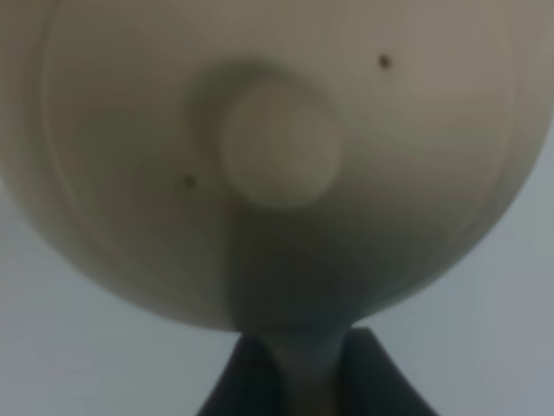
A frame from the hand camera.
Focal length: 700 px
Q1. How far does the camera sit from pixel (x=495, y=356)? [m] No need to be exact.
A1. 0.44

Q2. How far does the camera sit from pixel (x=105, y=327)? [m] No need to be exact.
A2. 0.41

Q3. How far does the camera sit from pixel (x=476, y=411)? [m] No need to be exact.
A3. 0.46

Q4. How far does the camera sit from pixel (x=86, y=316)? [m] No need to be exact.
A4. 0.41

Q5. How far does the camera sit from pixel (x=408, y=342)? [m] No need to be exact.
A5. 0.45

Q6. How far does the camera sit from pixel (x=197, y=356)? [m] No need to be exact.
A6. 0.42

